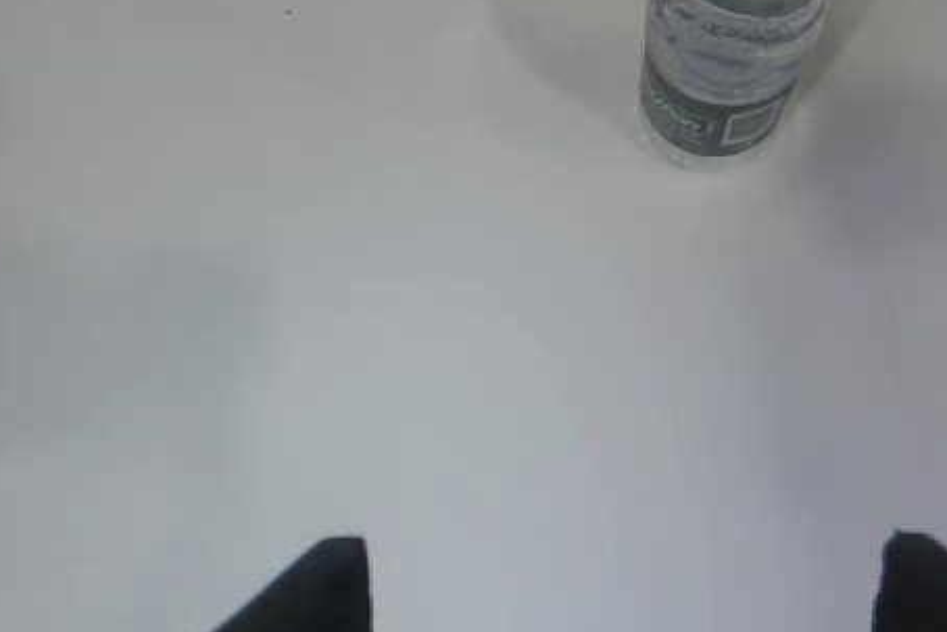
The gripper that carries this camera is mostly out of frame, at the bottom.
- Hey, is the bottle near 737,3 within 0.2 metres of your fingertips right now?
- nope
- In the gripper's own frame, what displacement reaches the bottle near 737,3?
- 0.037 metres right; 0.056 metres up; 0.230 metres forward
